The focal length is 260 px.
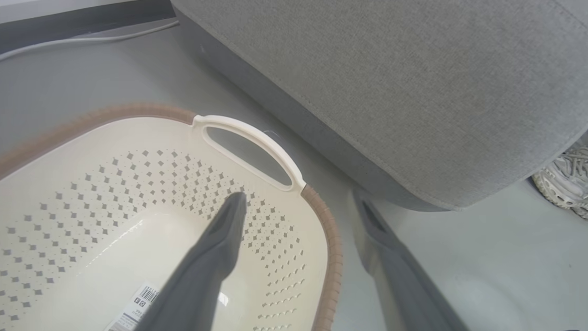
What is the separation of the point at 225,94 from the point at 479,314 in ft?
1.860

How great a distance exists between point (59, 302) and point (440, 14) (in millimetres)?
430

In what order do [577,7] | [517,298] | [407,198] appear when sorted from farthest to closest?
1. [517,298]
2. [407,198]
3. [577,7]

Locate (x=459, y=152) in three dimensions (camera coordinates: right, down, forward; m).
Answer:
(0.175, -0.014, 0.259)

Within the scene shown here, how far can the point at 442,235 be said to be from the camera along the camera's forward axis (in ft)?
1.478

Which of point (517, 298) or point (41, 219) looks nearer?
point (41, 219)

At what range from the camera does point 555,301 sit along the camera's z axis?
0.442 m

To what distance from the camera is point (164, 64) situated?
0.477 metres

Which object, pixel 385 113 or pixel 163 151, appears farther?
pixel 385 113

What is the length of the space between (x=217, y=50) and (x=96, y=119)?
238 millimetres

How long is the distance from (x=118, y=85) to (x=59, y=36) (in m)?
0.144

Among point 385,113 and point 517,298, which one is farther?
point 517,298

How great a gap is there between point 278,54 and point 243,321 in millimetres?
312

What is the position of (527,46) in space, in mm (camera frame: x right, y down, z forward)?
(195, -100, 201)

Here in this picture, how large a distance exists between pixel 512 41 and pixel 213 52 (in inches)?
14.54

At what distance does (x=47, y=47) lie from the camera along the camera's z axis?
0.405 meters

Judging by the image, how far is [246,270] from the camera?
28.6 centimetres

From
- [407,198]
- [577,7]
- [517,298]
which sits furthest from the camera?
[517,298]

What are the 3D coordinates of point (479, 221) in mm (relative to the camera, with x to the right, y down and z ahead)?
(393, 118, 510)

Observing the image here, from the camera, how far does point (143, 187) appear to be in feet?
0.856

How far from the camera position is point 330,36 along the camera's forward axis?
10.95 inches

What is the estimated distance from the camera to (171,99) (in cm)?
42.9

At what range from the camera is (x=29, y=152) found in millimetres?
170
